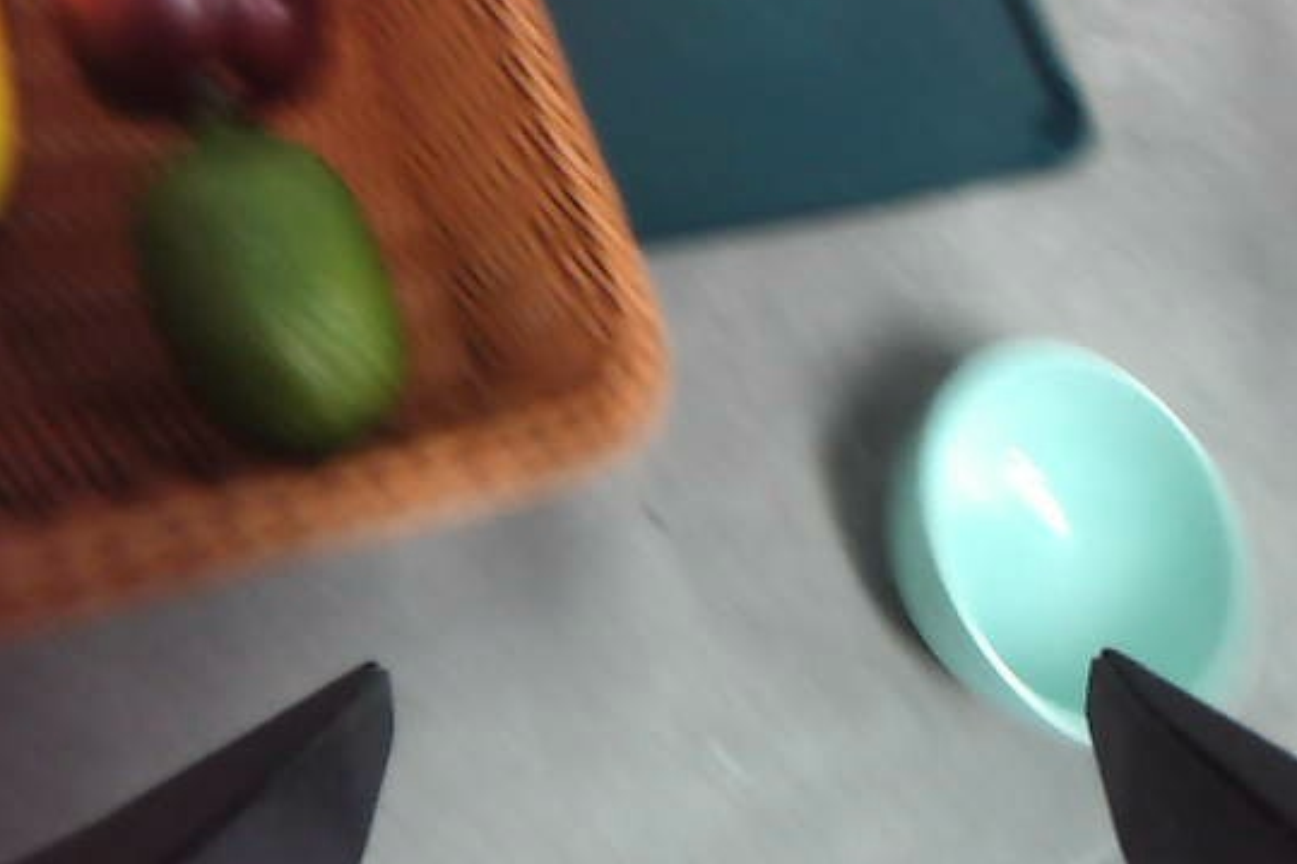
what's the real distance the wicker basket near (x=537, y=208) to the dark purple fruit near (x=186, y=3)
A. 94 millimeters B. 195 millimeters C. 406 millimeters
A. 94 millimeters
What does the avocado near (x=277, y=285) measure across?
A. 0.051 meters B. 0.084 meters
A. 0.051 meters
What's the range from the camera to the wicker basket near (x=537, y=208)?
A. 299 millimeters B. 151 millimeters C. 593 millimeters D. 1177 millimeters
A. 299 millimeters
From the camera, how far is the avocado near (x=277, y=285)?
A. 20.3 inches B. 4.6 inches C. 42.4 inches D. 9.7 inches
D. 9.7 inches
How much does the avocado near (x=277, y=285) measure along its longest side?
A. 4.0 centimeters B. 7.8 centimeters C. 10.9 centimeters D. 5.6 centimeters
B. 7.8 centimeters
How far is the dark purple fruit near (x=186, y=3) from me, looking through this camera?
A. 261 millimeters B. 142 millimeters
A. 261 millimeters
